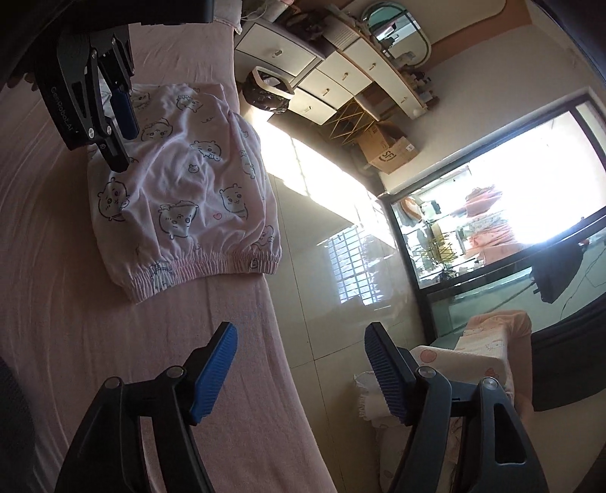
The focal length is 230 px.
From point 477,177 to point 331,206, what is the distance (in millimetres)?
2115

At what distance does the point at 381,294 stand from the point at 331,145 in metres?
1.087

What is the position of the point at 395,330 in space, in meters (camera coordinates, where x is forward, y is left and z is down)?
(1.296, -0.565, 0.403)

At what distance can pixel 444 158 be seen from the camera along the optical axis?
1.280 metres

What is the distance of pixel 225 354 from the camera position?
97mm

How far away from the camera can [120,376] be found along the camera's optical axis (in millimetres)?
127

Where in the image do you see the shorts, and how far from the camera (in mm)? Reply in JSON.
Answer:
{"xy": [181, 189], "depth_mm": 197}

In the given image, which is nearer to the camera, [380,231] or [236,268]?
[236,268]

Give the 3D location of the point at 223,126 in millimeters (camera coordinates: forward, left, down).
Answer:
(247, 101, -176)

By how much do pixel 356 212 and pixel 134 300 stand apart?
139.3 cm

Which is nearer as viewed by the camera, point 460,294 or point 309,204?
point 309,204

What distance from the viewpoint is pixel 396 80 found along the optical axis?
99.8 centimetres

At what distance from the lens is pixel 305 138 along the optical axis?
4.366 feet

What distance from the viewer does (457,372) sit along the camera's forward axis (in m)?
0.603

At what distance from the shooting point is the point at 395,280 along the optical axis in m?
1.477

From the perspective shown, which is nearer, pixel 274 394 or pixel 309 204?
pixel 274 394

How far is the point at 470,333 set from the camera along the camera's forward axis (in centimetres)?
98.5

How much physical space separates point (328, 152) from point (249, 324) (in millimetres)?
1489
